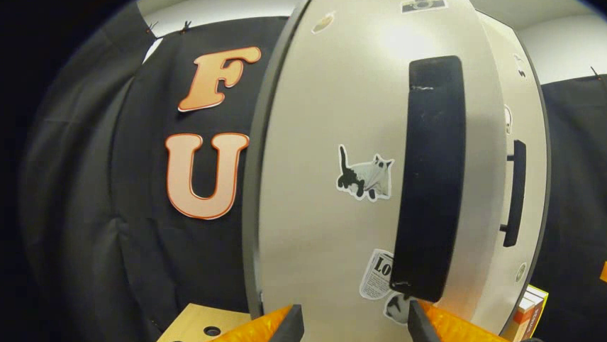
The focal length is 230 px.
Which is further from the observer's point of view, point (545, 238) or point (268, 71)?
point (545, 238)

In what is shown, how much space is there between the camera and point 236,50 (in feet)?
2.50

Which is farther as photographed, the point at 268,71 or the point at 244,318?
the point at 244,318

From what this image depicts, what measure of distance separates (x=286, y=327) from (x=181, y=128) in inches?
31.22

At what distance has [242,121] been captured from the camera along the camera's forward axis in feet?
2.37

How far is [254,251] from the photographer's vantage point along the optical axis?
26.8 centimetres

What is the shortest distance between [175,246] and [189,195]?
21.9cm

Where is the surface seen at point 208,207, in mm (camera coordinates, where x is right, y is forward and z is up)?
(-318, 694, -121)

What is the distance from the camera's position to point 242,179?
27.79 inches

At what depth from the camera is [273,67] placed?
0.29m

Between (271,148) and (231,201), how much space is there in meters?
0.48

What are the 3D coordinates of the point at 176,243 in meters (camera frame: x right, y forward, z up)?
(-0.468, 0.685, -0.262)

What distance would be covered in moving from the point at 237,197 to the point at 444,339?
2.299 feet

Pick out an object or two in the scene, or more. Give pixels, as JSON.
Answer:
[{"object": "black door handle", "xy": [430, 179]}]

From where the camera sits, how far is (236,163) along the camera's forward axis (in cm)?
70.5

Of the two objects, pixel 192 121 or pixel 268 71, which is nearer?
pixel 268 71

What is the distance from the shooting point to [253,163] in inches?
11.06

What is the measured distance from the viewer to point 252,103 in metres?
0.73
